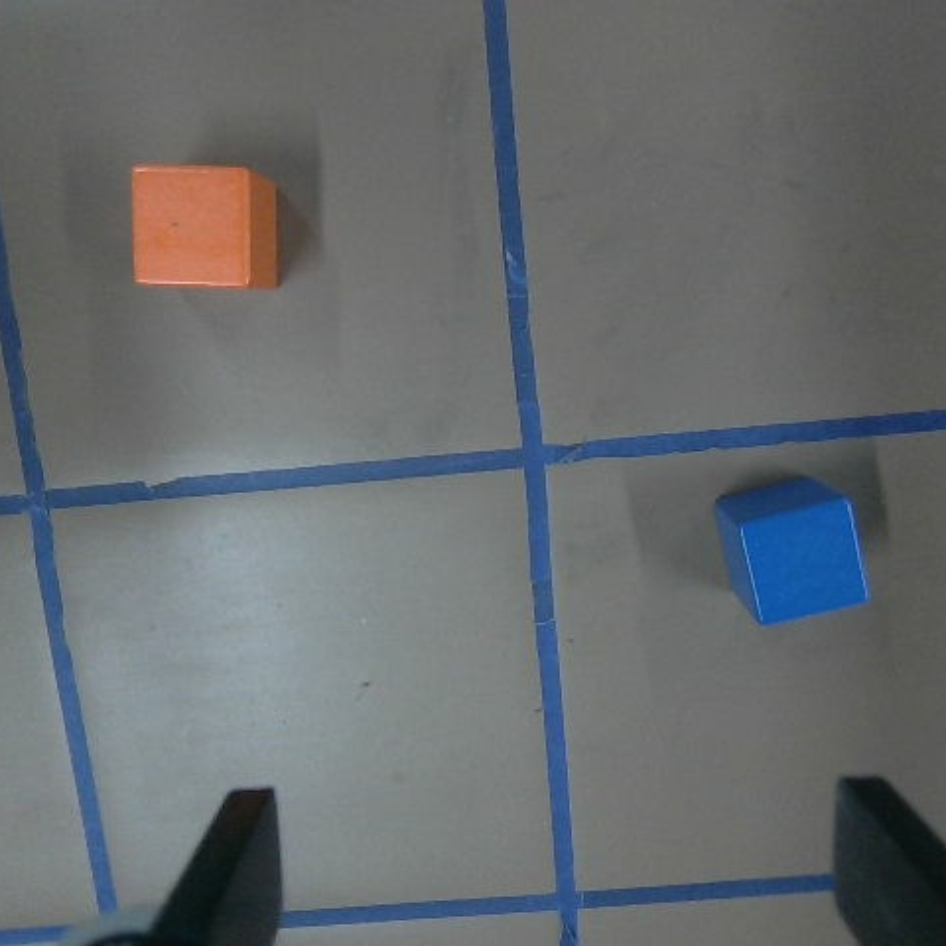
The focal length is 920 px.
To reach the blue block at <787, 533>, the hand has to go right.
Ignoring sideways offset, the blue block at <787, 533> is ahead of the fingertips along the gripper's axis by 237 millimetres.
